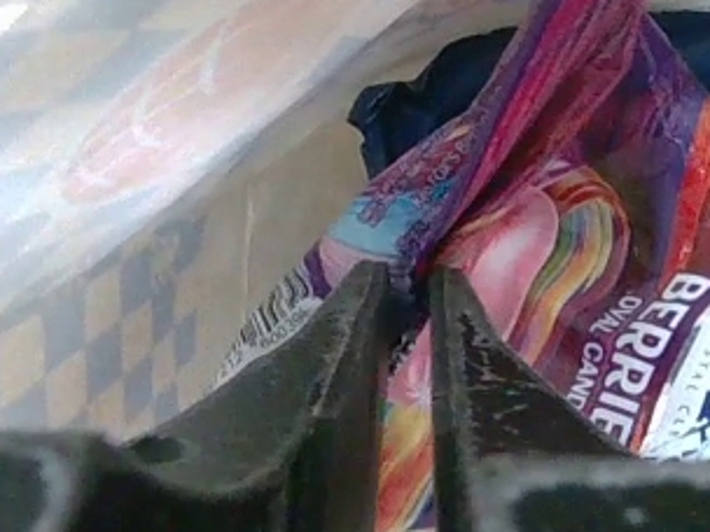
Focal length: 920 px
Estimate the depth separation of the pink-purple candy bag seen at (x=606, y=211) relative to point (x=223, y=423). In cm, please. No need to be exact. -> Roughly 8cm.
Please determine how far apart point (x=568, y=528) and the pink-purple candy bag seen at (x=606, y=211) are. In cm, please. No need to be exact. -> Roughly 14cm.
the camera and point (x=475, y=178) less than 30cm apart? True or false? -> True.
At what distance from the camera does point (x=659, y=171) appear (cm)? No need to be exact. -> Roughly 17cm.
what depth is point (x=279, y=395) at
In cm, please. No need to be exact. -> Roughly 9cm.
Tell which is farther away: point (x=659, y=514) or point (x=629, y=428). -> Point (x=629, y=428).
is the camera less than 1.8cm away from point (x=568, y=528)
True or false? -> False.
